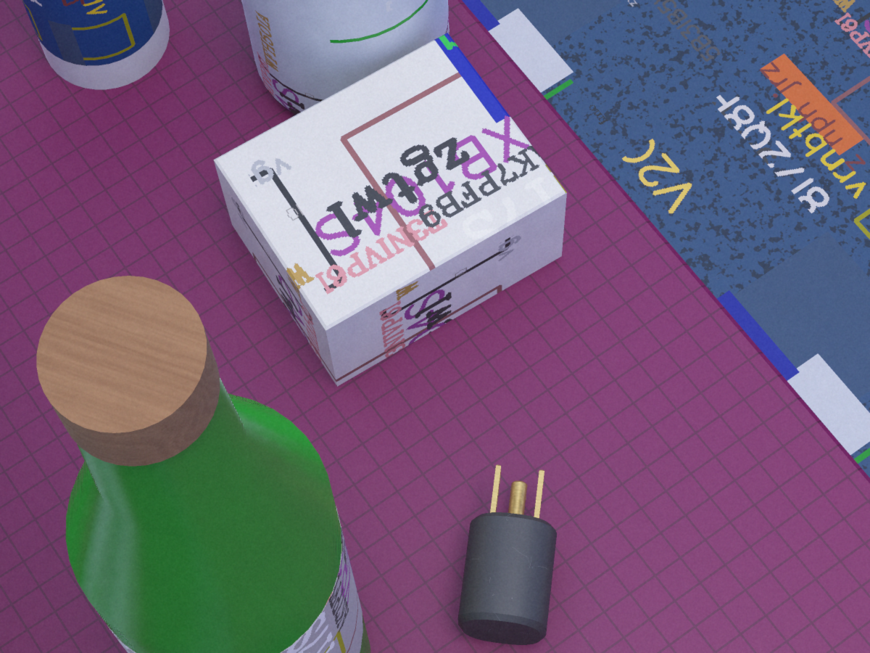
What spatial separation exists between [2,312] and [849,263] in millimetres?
835

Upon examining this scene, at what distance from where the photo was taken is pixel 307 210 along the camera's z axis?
21.14 inches

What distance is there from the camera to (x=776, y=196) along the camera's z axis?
1310mm

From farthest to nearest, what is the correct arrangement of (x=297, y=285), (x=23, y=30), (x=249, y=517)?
1. (x=23, y=30)
2. (x=297, y=285)
3. (x=249, y=517)

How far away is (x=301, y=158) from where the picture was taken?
54.4 centimetres

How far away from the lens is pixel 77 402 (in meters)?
0.312

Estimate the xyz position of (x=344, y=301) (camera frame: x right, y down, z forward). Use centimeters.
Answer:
(-2.6, -0.7, 52.4)

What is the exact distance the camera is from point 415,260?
52.9 centimetres

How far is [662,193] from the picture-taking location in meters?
1.314

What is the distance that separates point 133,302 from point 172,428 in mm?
24

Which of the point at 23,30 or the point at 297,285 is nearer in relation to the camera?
the point at 297,285

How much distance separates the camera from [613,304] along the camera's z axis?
0.571 metres

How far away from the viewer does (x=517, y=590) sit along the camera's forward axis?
504mm

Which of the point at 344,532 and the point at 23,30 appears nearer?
the point at 344,532

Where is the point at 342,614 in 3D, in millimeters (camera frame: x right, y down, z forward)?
(-23, 70, 440)

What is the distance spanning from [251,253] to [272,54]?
0.064 meters

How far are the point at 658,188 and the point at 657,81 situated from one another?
9.1 centimetres
